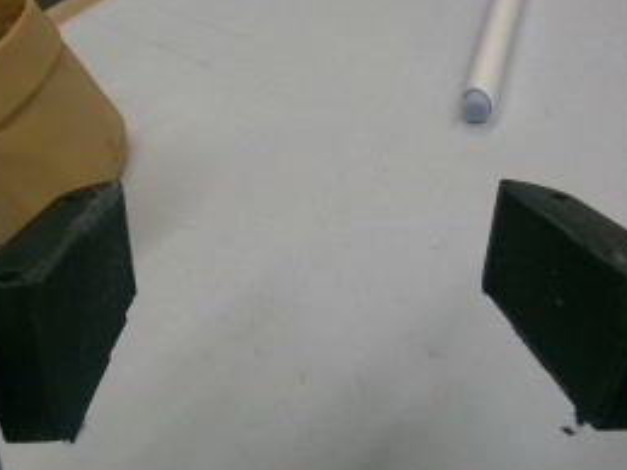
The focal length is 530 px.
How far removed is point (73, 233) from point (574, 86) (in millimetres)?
203

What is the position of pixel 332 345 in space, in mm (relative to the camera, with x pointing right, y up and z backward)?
(6, -34, -160)

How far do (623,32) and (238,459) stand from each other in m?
0.231

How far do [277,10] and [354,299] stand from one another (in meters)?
0.213

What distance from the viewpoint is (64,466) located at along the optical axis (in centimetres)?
14.9

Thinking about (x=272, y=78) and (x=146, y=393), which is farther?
(x=272, y=78)

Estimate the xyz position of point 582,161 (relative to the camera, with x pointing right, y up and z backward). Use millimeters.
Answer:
(94, 26, -189)

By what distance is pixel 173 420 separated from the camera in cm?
15.3

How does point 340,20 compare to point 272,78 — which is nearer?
point 272,78

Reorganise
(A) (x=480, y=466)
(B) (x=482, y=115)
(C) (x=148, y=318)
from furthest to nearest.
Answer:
(B) (x=482, y=115) → (C) (x=148, y=318) → (A) (x=480, y=466)

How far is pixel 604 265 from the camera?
0.081 m

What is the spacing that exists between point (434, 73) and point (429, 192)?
74 millimetres

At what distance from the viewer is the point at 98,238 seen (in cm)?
9.3

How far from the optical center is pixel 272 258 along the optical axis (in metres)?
0.187

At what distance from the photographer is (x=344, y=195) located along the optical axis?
201mm

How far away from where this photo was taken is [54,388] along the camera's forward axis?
7.4 centimetres

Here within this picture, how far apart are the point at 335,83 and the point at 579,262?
0.607 feet

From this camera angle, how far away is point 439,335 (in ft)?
0.510

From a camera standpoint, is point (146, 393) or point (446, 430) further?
point (146, 393)

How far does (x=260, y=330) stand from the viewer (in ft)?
0.551

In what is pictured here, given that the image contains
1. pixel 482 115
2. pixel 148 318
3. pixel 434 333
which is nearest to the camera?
pixel 434 333

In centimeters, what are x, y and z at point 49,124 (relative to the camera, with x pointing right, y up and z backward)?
(-9.6, 4.0, -18.6)
